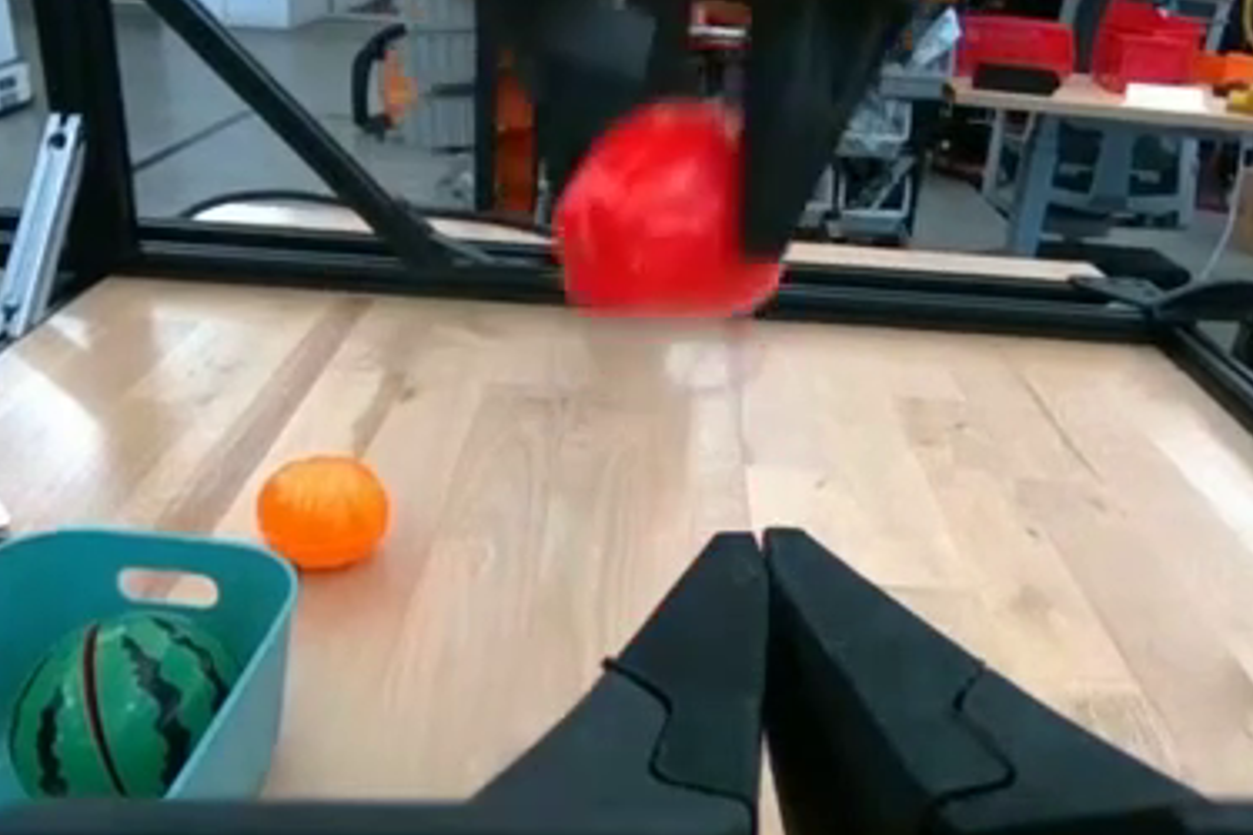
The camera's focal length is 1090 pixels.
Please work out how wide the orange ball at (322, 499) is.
5.1cm

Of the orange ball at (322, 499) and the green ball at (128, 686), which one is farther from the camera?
The orange ball

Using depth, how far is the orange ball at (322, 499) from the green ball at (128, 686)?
14.6cm

